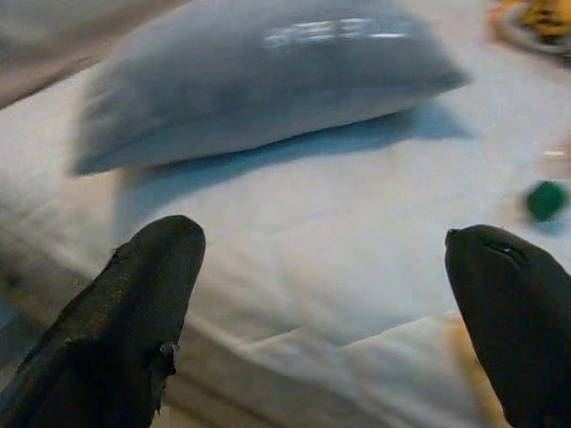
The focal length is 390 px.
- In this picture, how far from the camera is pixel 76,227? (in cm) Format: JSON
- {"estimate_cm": 46.1}
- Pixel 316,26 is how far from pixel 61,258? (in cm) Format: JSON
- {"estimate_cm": 40.4}
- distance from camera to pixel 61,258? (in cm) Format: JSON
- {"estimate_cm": 47.9}
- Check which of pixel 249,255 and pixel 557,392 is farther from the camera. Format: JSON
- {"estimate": "pixel 249,255"}
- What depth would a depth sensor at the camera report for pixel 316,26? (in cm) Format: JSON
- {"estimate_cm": 35.6}
